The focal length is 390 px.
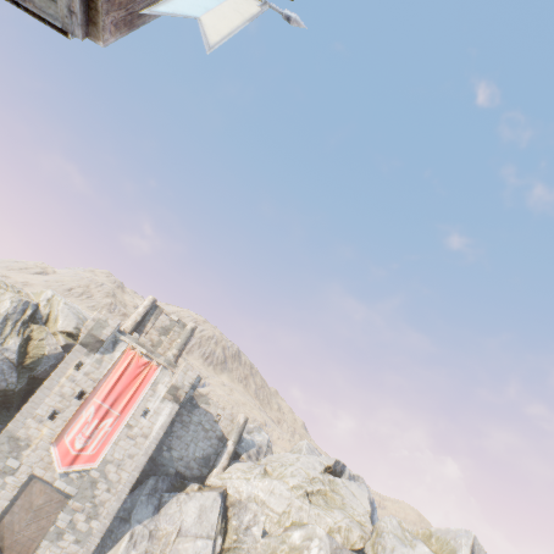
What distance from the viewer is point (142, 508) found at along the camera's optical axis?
3022 centimetres

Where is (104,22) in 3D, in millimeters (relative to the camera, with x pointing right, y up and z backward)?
(-1037, 1545, -2292)

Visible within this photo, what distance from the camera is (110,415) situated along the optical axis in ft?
97.5

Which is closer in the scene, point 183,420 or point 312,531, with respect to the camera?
point 312,531

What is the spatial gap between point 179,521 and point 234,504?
4.31m

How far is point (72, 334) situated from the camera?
33816 mm

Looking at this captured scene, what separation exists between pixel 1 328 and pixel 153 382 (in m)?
11.2

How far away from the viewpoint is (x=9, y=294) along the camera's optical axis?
3121 cm

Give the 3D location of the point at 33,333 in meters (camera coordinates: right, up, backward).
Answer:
(-18.72, -4.18, -31.66)

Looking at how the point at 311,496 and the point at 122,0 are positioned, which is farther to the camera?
the point at 311,496

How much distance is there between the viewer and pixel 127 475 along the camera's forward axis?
29063mm

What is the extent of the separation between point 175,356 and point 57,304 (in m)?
11.0

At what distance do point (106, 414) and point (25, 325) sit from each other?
370 inches

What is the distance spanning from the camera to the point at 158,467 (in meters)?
32.8

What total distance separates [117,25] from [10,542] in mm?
32336

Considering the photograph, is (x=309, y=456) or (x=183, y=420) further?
(x=309, y=456)

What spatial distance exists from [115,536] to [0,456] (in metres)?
9.18

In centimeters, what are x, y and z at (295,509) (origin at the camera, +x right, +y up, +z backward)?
(158, -1762, -3148)

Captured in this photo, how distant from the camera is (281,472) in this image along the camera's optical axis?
34524 mm

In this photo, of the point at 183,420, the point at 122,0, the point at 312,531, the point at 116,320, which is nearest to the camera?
the point at 122,0

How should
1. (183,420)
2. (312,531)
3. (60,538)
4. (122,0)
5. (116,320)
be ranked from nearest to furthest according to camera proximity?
1. (122,0)
2. (60,538)
3. (312,531)
4. (116,320)
5. (183,420)

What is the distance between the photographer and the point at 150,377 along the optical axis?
31.8 m

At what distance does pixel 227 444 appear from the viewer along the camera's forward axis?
35.3 metres
